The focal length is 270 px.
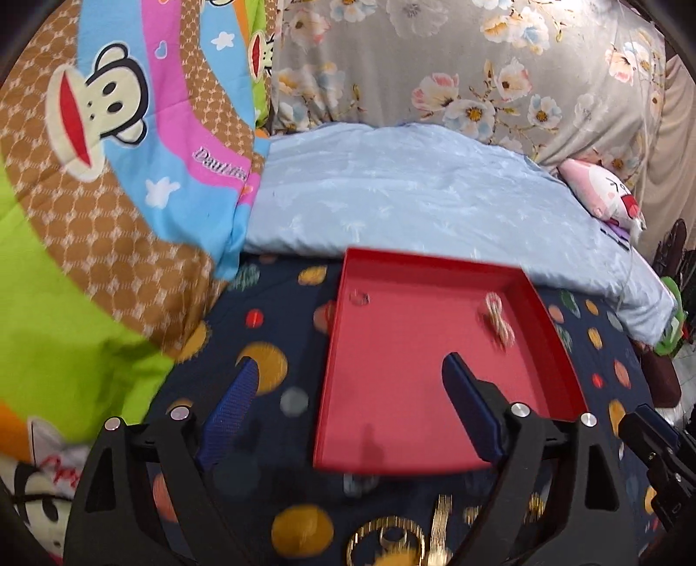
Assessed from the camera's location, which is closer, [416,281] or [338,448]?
[338,448]

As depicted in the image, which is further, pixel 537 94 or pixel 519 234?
pixel 537 94

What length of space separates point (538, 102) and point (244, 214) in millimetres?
1167

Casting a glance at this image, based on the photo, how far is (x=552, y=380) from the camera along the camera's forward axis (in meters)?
0.213

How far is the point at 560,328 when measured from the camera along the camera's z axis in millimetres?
295

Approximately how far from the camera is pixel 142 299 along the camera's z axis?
0.227 meters

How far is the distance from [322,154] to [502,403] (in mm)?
716

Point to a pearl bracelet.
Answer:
(498,320)

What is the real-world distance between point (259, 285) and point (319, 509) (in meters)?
0.269

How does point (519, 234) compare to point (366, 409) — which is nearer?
point (366, 409)

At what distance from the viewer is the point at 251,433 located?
0.192m

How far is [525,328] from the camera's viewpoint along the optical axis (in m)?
0.283

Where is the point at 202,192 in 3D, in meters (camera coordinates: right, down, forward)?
(-0.222, -0.138, 0.350)

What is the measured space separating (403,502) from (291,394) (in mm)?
137

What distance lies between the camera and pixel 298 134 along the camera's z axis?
76.9cm

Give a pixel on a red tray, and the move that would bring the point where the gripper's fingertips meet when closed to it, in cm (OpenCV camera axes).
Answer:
(435, 401), offset (8.2, 7.6, 9.3)

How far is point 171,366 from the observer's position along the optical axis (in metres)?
0.237

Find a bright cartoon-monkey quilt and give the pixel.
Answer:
(109,174)

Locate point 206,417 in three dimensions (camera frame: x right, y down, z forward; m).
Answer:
(-0.045, 0.043, 0.068)

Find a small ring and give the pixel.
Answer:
(359, 298)

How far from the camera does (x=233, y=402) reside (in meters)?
0.085

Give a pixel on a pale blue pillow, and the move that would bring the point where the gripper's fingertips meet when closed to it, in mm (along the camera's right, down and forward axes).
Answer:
(413, 196), offset (127, -202, 360)
